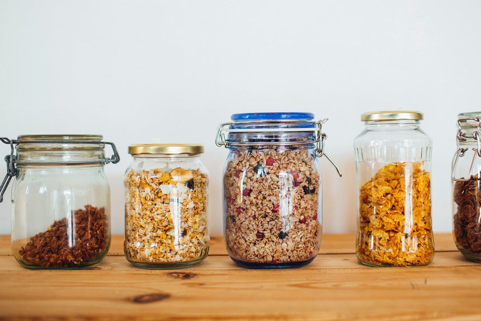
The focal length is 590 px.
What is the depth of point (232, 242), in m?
0.65
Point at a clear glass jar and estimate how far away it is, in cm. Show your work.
Location: (394, 190)
Edges: (392, 111), (396, 266)
Size in the image = sqrt((396 - 392)**2 + (266 - 111)**2) = 155 px
Real size ~ 17.2 cm
Depth = focal length * real size / size in the image = 590 * 17.2 / 155 = 65.5 cm
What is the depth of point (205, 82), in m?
0.82
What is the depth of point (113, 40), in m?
0.82
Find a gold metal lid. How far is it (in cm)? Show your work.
Location: (166, 149)
Edges: (129, 149), (204, 148)
Size in the image = sqrt((204 - 129)**2 + (149 - 148)**2) = 75 px
Real size ~ 8.2 cm
Depth = focal length * real size / size in the image = 590 * 8.2 / 75 = 64.5 cm
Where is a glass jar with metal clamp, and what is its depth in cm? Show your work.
Location: (273, 189)
Edges: (273, 112), (273, 268)
Size in the image = 268 - 112 = 156 px
Real size ~ 17.0 cm
Depth = focal length * real size / size in the image = 590 * 17.0 / 156 = 64.3 cm
